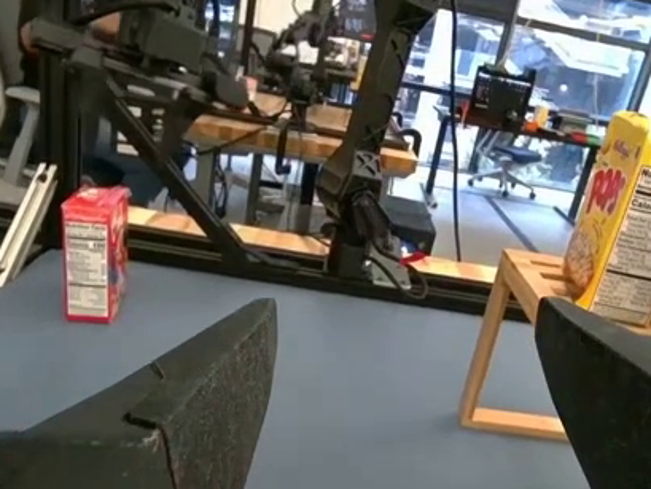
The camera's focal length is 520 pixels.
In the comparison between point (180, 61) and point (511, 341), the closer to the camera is point (180, 61).
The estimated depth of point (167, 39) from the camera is 444 mm.
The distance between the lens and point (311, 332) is 576 mm.
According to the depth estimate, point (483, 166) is 4510 mm from the camera.
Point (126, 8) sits 455 mm from the camera.
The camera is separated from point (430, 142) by 4292 mm.
